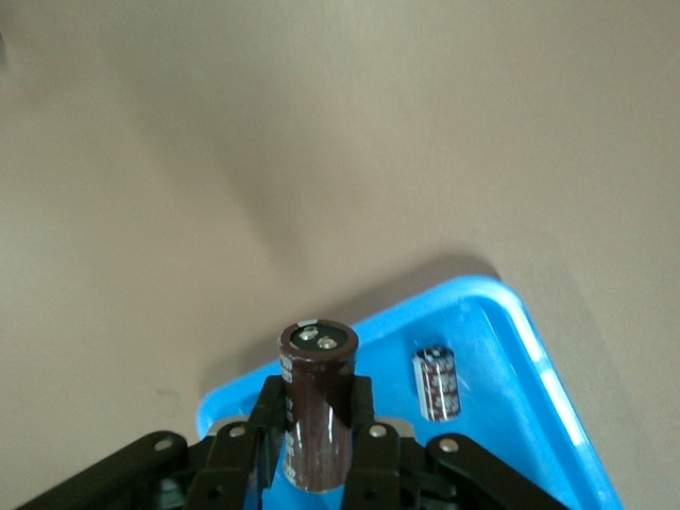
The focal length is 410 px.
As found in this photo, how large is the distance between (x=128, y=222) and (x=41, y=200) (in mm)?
77

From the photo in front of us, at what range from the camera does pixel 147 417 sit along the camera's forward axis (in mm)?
362

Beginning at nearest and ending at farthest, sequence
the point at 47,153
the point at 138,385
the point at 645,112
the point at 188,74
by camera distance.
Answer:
the point at 645,112 < the point at 188,74 < the point at 47,153 < the point at 138,385

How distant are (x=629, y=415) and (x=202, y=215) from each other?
1.172 feet

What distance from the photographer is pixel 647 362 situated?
29.6 cm

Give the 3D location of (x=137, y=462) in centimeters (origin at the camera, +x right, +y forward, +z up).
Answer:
(-5.1, 10.1, -5.1)

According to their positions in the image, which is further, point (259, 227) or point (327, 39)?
point (259, 227)

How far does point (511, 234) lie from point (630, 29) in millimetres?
145

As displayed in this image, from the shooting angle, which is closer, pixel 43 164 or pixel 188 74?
pixel 188 74

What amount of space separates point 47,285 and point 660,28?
1.606 ft

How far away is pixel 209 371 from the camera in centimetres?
34.5

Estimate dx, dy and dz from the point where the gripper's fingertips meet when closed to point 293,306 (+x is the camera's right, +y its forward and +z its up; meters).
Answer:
(-0.029, 0.160, 0.025)

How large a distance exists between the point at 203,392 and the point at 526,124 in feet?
1.068

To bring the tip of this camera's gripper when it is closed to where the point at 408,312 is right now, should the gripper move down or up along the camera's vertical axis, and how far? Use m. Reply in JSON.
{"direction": "up", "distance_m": 0.026}

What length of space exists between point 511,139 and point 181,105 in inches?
9.41

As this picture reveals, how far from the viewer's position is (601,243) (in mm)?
284

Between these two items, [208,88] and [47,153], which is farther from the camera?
[47,153]

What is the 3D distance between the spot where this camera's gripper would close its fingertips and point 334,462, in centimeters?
1.9

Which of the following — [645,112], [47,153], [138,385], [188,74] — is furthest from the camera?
[138,385]

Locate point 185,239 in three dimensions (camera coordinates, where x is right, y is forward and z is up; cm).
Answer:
(-12.5, 32.5, 1.6)

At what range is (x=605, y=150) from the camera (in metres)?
0.273

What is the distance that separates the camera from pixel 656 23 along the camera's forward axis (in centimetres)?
25.5

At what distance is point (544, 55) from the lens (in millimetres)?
267

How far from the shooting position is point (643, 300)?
28.8 cm

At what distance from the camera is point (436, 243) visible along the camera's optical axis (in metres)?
0.300

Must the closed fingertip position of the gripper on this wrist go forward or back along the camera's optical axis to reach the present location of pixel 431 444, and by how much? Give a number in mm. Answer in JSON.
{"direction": "back", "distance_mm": 53}

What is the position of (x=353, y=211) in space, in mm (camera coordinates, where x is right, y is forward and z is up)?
(7, 303, 35)
